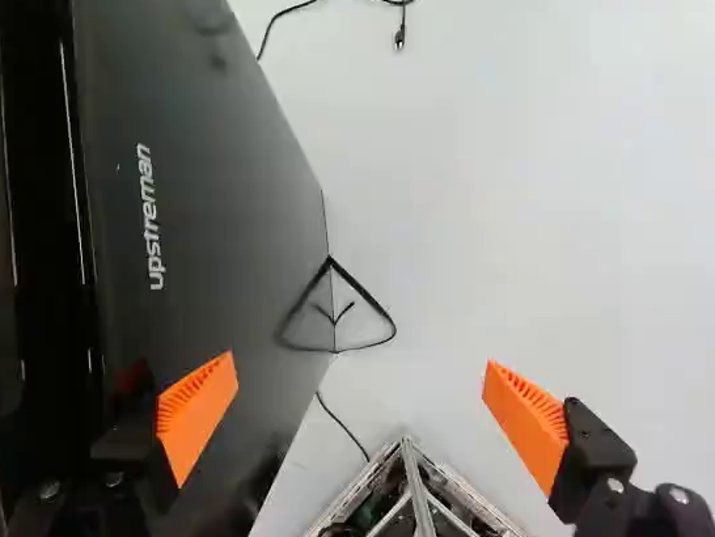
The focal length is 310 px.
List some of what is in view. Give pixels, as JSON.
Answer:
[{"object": "black cable", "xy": [364, 292]}]

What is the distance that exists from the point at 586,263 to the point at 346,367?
75.6cm

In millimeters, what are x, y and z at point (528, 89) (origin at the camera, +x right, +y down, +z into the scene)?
(485, -504, 923)

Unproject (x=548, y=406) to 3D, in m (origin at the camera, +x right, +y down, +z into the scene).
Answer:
(0.087, 0.063, 0.135)

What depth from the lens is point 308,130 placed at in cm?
94.2

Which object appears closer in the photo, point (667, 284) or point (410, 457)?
point (410, 457)

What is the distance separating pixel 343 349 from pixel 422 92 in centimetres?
76.7

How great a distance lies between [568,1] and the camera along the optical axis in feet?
3.049

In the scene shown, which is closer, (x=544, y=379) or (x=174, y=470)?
(x=174, y=470)

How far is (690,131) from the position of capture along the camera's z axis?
900mm

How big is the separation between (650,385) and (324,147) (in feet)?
3.892

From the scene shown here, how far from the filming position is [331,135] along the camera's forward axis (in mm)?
938

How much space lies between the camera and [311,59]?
950mm

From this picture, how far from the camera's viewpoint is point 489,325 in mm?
893

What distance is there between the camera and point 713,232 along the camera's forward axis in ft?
2.907

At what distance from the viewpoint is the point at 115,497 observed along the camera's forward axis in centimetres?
9.2

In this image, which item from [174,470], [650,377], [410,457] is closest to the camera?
[174,470]
